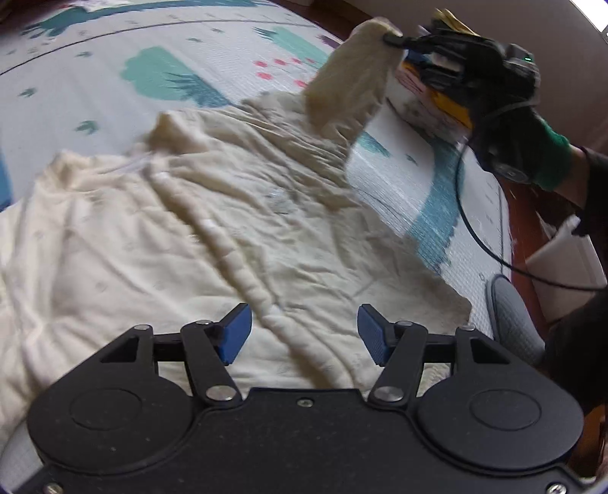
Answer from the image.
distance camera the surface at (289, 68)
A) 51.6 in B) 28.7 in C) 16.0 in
C
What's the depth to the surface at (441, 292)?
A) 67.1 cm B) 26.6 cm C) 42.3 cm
B
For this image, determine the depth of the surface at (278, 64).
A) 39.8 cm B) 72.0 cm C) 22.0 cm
A
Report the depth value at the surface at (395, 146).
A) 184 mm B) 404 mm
B
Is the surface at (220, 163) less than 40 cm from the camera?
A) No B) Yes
B
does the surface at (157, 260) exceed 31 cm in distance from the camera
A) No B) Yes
A
